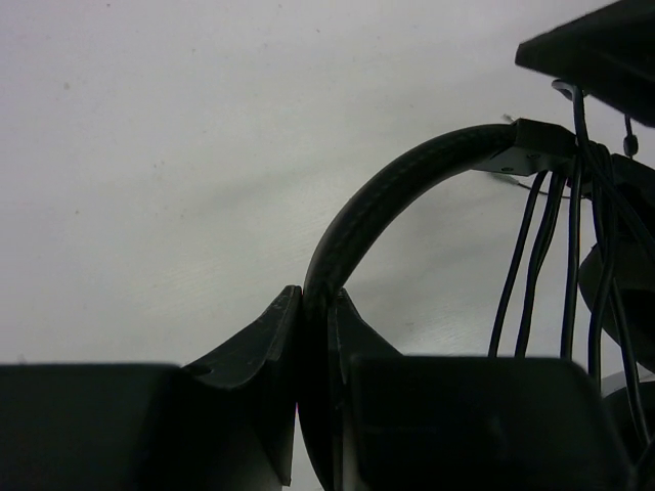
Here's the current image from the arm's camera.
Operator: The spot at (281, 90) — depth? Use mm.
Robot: About 421 millimeters from the camera.
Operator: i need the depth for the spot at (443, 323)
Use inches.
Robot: It's 15.9 inches away.
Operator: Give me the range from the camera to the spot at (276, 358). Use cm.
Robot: It's 8.4 centimeters away.
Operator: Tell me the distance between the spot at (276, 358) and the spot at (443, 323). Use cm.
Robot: Roughly 34.8 centimeters in a straight line.
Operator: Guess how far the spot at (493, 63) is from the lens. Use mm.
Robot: The depth is 443 millimeters.
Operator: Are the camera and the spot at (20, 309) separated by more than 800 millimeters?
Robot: No
